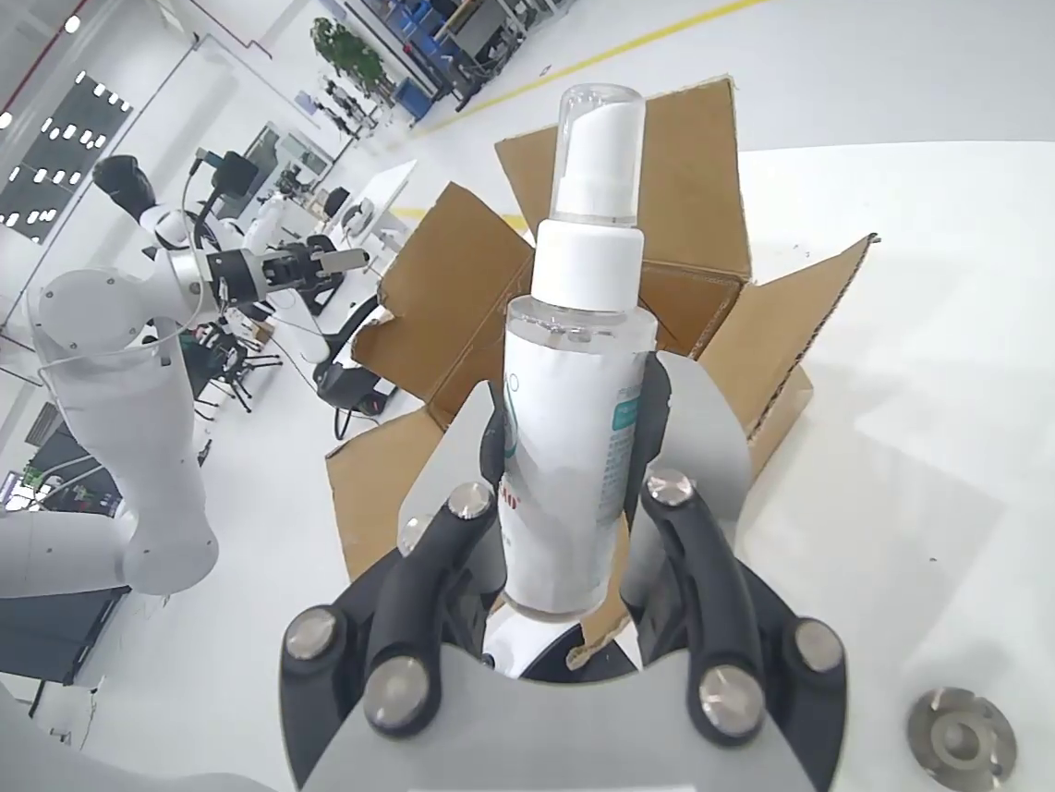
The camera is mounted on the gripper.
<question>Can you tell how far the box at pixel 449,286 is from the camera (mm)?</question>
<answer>502</answer>
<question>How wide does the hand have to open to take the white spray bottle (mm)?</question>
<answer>35</answer>
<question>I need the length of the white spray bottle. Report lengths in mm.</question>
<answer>140</answer>
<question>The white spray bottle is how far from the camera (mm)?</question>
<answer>105</answer>
